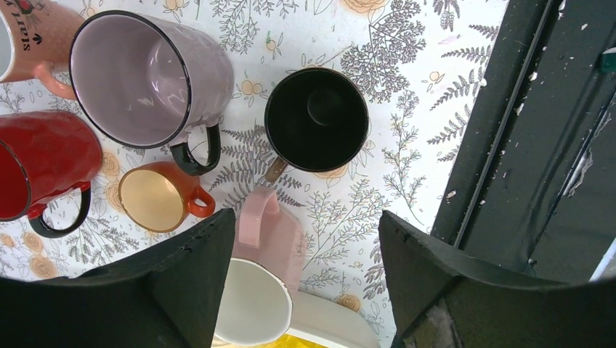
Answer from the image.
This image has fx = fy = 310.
Input: Fingertips to the mauve mug near (150, 69): how far in cm? Answer in JSON.
Output: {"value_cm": 23.4}
Input: what sideways move puts the gripper in line with the black handle near (195, 170) in cm? Answer in JSON. Use signs: + is right.
Output: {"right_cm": -8.5}
Input: How far the fingers are from the dark red glossy mug near (50, 146) in cm? Answer in JSON.
Output: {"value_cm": 26.3}
